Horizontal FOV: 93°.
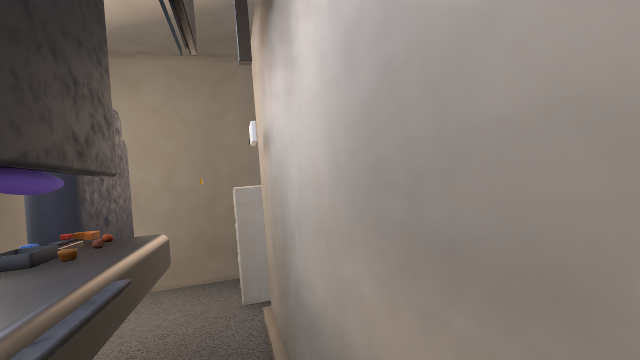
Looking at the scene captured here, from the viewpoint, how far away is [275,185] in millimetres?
1959

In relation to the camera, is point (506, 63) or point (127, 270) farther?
point (127, 270)

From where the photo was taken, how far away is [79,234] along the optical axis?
4.487 feet

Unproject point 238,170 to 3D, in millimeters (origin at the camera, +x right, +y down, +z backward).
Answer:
(-1182, -138, -4447)

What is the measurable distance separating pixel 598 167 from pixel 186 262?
4.642 meters

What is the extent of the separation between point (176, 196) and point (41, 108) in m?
4.037

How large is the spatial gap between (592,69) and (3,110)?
25.44 inches

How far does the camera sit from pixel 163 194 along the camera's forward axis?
164.36 inches

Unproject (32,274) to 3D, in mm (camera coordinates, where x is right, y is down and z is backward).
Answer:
(-768, 253, -820)

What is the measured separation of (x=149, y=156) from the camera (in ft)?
13.590

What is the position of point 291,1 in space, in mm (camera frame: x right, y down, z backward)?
(-103, -646, -1109)

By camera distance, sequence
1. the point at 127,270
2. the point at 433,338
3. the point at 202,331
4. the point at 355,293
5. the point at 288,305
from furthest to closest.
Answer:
the point at 202,331, the point at 288,305, the point at 127,270, the point at 355,293, the point at 433,338

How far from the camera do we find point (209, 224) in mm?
4321

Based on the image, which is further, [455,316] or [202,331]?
[202,331]

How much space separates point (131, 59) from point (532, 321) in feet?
16.472

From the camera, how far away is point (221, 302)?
3.512m

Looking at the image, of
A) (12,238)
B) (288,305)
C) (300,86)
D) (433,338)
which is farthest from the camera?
(12,238)

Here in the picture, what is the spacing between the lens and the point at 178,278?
419.5 cm

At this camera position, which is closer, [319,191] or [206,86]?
[319,191]

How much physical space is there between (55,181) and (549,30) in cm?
72.4

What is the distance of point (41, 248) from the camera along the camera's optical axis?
3.377 ft

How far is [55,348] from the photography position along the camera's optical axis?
467 mm

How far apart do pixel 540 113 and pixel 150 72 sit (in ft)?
15.921
